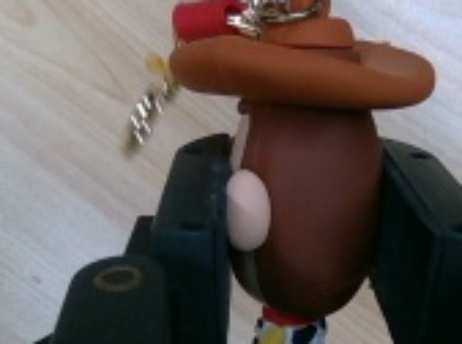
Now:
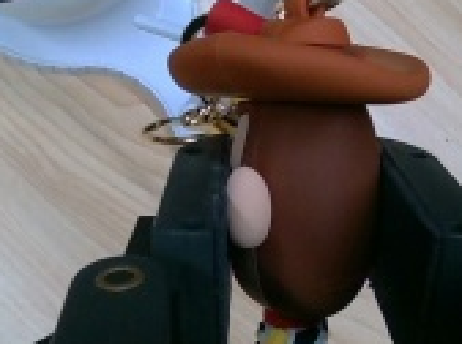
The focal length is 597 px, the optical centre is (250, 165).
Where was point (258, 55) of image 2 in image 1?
moved
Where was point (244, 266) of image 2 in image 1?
on the gripper
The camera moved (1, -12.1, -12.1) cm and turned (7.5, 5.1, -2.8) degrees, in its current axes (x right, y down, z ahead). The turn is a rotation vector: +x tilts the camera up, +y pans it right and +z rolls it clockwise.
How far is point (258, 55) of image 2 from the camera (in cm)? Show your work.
In image 1: it moved, so can't triangulate
Estimated depth ≈ 8.4 cm
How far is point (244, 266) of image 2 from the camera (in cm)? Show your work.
In image 1: it moves with the camera, so can't triangulate
Estimated depth ≈ 9.4 cm
